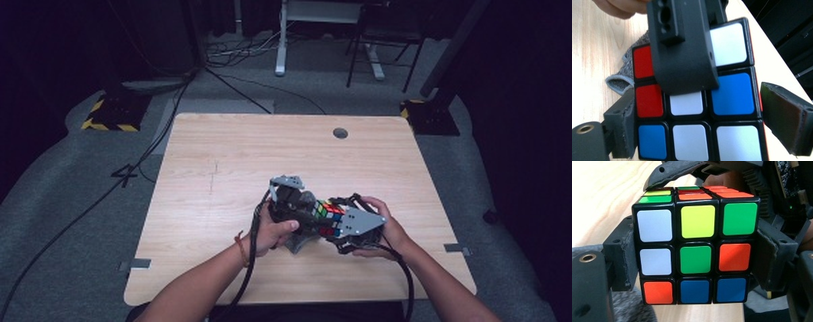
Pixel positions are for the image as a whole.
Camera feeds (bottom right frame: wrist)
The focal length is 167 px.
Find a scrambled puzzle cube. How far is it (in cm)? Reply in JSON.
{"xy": [695, 249], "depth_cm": 8.6}
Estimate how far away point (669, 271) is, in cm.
8.9
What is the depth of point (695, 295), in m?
0.094
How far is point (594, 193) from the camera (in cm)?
23.2
